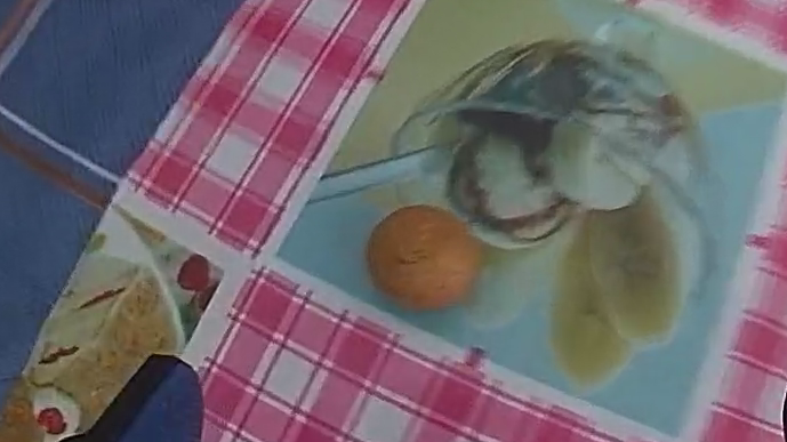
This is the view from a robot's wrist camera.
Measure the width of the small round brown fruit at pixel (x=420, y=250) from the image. 2.7cm
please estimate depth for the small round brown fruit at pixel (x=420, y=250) 15.6cm
